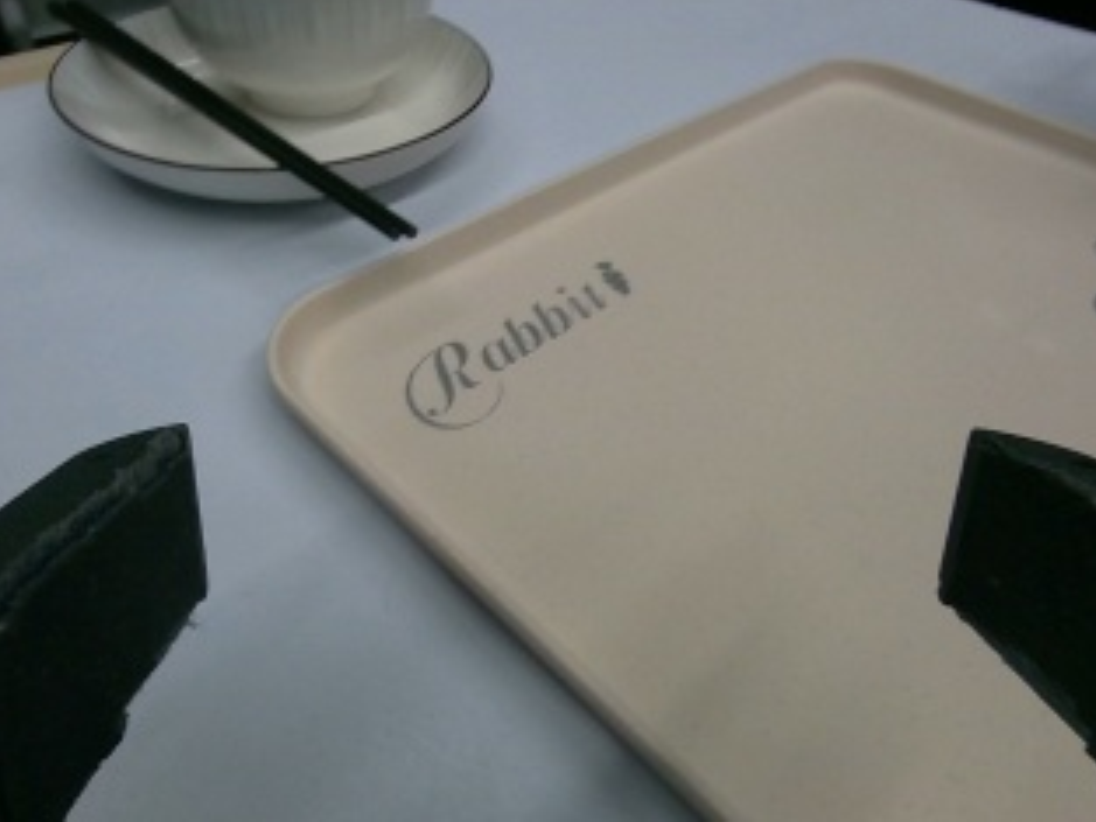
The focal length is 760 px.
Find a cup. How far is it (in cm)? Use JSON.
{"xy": [306, 43], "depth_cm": 29.0}
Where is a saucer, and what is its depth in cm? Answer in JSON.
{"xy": [173, 131], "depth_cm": 32.8}
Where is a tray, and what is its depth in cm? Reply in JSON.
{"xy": [656, 386], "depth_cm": 23.7}
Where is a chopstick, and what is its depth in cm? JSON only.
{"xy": [337, 190], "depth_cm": 25.8}
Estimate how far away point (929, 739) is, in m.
0.162
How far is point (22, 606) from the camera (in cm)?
5.8
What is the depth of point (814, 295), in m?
0.275
